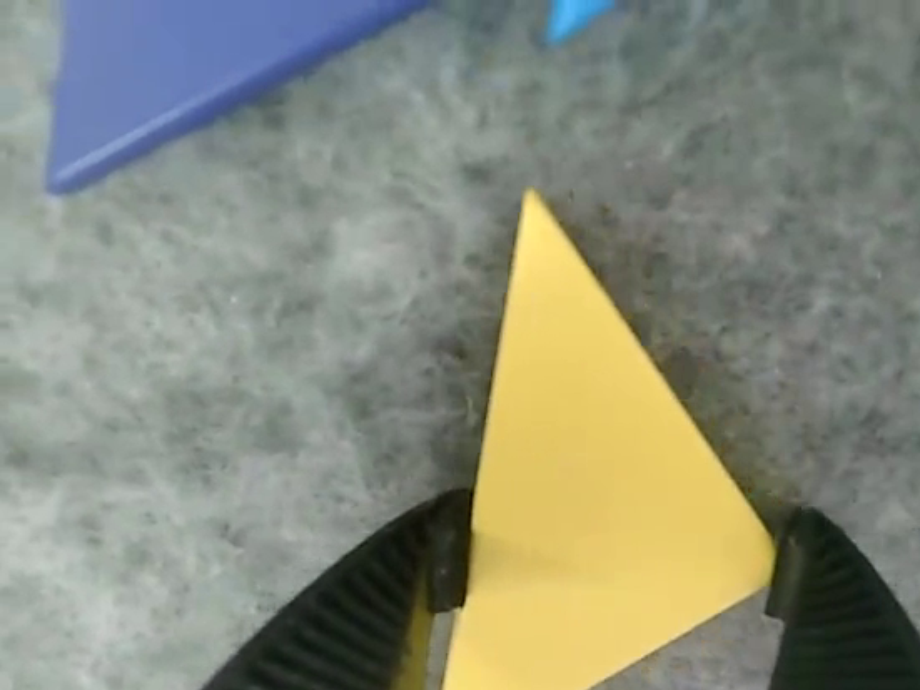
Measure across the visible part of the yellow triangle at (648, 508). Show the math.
Physical size ≈ 4.2 cm
Endpoints: (478, 481), (761, 527)
Size in pixels = sqrt((761 - 478)^2 + (527 - 481)^2) = 287 px
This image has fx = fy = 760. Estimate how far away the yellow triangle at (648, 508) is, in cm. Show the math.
Depth = focal length * physical size / size in pixels = 760 * 4.2 / 287 = 11.1 cm
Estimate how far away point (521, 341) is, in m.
0.102
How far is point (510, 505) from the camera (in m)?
0.110
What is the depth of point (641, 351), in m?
0.102
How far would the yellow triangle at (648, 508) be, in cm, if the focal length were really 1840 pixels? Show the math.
Depth = focal length * physical size / size in pixels = 1840 * 4.2 / 287 = 26.9 cm
